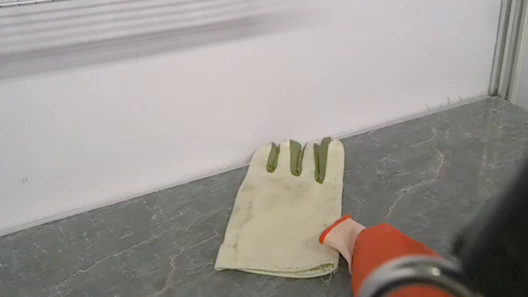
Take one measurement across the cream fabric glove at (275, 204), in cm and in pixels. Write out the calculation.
Actual size ≈ 12.8 cm
Edges: (234, 202), (340, 209)
Size in pixels = √((340 − 234)² + (209 − 202)²) = 106 px
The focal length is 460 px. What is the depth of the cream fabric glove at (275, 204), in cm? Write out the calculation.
Distance from the camera = focal length × actual size ÷ size in pixels = 460 × 12.8 ÷ 106 = 55.5 cm
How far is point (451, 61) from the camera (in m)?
0.824
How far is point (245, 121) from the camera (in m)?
0.678
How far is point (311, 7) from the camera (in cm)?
67.0
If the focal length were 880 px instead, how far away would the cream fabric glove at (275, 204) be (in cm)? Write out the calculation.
Distance from the camera = focal length × actual size ÷ size in pixels = 880 × 12.8 ÷ 106 = 106.3 cm
